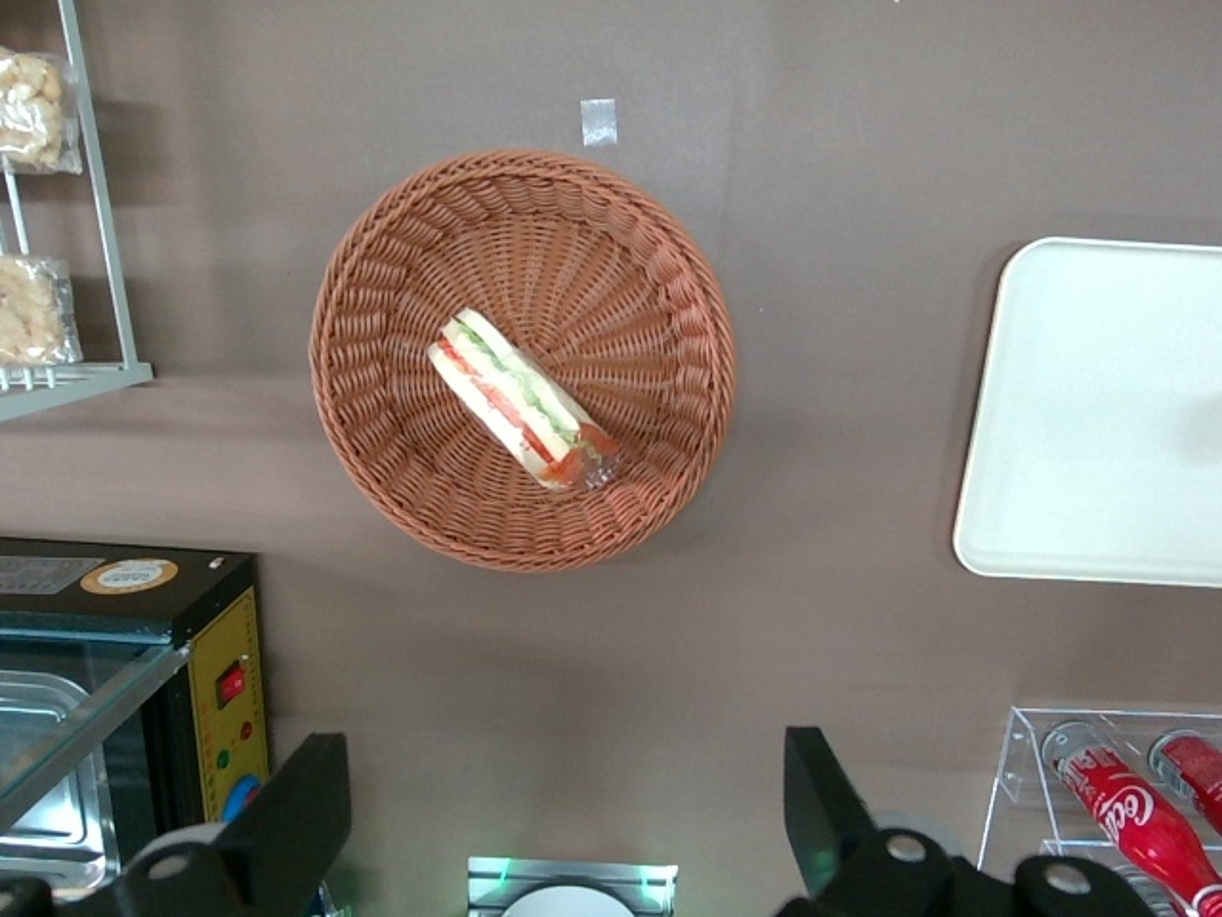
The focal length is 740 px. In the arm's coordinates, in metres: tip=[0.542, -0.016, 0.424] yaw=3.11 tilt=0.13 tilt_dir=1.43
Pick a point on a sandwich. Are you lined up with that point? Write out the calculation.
Sandwich: pixel (520, 400)
Going straight down, the gripper lands at: (604, 380)
Offset right in the image: about -0.051 m
Offset up in the image: about 0.003 m
Image right, in the arm's axes = (cos(yaw), sin(yaw)) = (cos(3.11), sin(3.11)) = (-1.000, 0.032)
Image up, in the arm's axes = (-sin(yaw), cos(yaw)) = (-0.032, -1.000)
Move = offset right * image right + offset up * image up = -0.051 * (-1.000, 0.032) + 0.003 * (-0.032, -1.000) = (0.051, -0.005) m
Goal = tip + move = (0.542, -0.016) + (0.051, -0.005) = (0.593, -0.021) m
Distance to move = sqrt(0.051^2 + (-0.005)^2) = 0.051 m
Lined up (within 0.02 m)? 0.051 >= 0.02, so no
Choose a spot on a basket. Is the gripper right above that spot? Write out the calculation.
Basket: pixel (650, 287)
Going straight down, the gripper lands at: (604, 380)
Offset right in the image: about 0.034 m
Offset up in the image: about 0.068 m
Image right, in the arm's axes = (cos(yaw), sin(yaw)) = (cos(3.11), sin(3.11)) = (-1.000, 0.032)
Image up, in the arm's axes = (-sin(yaw), cos(yaw)) = (-0.032, -1.000)
Move = offset right * image right + offset up * image up = 0.034 * (-1.000, 0.032) + 0.068 * (-0.032, -1.000) = (-0.036, -0.067) m
Goal = tip + move = (0.542, -0.016) + (-0.036, -0.067) = (0.506, -0.083) m
Distance to move = sqrt((-0.036)^2 + (-0.067)^2) = 0.076 m
Lined up (within 0.02 m)? 0.076 >= 0.02, so no
